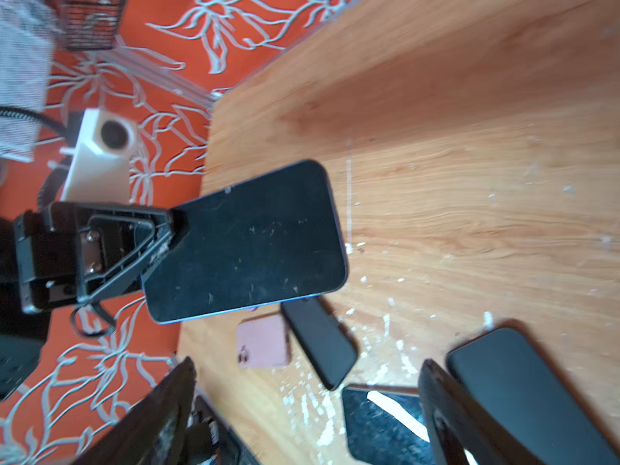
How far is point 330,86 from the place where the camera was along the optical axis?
0.423 m

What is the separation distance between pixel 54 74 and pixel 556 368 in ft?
3.133

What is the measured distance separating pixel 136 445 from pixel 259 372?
44.6 cm

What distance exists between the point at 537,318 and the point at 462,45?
266mm

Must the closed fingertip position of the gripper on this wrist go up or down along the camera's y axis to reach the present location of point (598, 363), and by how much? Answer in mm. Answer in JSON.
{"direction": "down", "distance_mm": 40}

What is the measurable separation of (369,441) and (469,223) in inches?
9.77

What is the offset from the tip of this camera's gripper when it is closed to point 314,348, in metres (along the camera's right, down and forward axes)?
(0.009, 0.107, 0.282)

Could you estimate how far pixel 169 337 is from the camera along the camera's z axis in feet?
2.526

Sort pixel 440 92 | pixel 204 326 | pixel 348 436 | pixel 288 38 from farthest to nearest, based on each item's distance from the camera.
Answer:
pixel 204 326 > pixel 288 38 > pixel 348 436 > pixel 440 92

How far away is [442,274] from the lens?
0.272 metres

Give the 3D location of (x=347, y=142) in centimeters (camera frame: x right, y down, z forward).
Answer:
(5.5, -12.6, 38.4)

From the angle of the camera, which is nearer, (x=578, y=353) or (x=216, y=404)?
(x=578, y=353)

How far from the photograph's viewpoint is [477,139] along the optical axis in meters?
0.261

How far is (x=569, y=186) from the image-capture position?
0.694 ft

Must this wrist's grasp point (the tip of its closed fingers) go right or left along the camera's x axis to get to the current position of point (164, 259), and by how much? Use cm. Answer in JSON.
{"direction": "left", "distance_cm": 10.1}

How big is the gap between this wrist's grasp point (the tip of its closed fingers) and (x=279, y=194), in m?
0.086

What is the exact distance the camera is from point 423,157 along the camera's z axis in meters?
0.299

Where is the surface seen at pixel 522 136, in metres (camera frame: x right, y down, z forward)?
(0.192, -0.082, 0.236)

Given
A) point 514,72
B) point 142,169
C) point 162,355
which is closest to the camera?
point 514,72

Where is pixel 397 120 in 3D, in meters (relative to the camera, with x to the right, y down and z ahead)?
(0.110, -0.133, 0.328)

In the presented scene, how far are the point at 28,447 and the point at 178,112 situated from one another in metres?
0.832

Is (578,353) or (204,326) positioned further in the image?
(204,326)

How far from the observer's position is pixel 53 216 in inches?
6.90

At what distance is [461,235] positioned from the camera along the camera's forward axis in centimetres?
26.3

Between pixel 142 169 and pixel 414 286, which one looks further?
pixel 142 169

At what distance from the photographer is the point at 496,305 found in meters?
0.238

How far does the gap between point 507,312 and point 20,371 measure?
0.430 m
